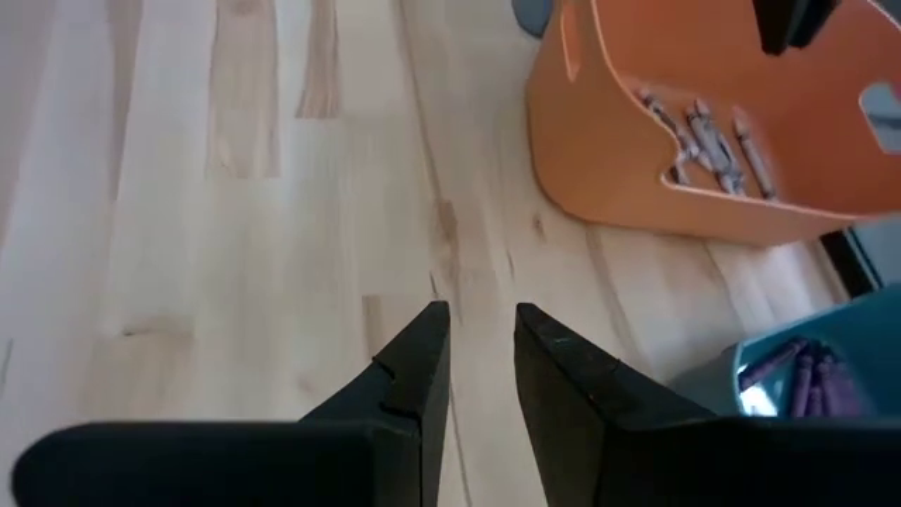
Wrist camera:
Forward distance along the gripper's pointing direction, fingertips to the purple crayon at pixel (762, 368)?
6.8 inches.
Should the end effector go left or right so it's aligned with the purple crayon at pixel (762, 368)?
Right.
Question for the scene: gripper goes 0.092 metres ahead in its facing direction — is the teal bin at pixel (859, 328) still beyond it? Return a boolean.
True
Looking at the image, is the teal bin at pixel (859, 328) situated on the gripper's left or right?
Right.
